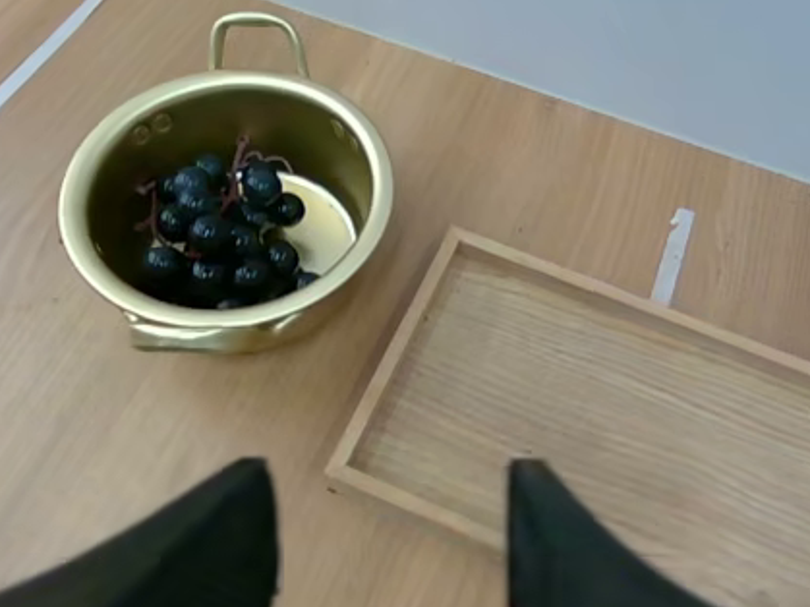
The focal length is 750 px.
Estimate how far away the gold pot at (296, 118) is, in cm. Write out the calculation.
True span ≈ 16.5 cm
Edge pixels: (114, 304), (348, 102)
Span in the image = sqrt((348 - 114)^2 + (304 - 102)^2) = 309 px
Depth = focal length * true span / span in the image = 750 * 16.5 / 309 = 40.0 cm
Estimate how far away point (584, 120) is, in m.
0.52
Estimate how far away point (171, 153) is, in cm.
43.5
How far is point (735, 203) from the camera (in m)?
0.50
